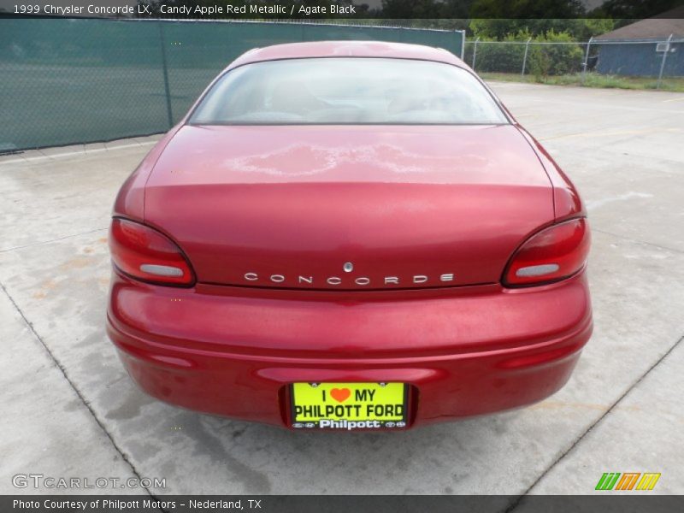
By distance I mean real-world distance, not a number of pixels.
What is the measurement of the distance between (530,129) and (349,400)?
28.9ft

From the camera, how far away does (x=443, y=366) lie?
4.72ft

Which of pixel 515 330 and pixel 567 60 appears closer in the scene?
pixel 515 330

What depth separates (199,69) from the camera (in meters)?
8.16

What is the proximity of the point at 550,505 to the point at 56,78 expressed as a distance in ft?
26.1

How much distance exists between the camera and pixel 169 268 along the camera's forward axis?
4.97 ft

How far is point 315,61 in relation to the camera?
8.25 feet

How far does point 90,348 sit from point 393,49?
2.22m

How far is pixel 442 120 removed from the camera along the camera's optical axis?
2.13m

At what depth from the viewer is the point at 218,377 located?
4.90 feet

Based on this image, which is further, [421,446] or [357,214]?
[421,446]

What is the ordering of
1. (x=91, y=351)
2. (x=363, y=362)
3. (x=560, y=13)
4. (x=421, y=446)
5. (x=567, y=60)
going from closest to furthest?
(x=363, y=362), (x=421, y=446), (x=91, y=351), (x=567, y=60), (x=560, y=13)

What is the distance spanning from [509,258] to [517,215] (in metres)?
0.13

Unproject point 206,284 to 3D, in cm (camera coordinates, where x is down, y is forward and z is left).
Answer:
(8, 150, 40)

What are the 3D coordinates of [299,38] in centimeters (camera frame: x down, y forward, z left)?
(-387, 900, 75)

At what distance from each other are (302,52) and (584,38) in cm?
4234

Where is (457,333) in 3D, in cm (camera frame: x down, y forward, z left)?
(22, 144, -33)

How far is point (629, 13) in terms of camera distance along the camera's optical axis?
48.0 metres

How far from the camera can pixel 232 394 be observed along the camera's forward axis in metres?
1.52

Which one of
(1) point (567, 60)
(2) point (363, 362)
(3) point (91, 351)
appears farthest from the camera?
(1) point (567, 60)

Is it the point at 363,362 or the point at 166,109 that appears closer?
the point at 363,362

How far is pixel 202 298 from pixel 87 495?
0.89 meters

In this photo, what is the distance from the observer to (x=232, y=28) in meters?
8.26
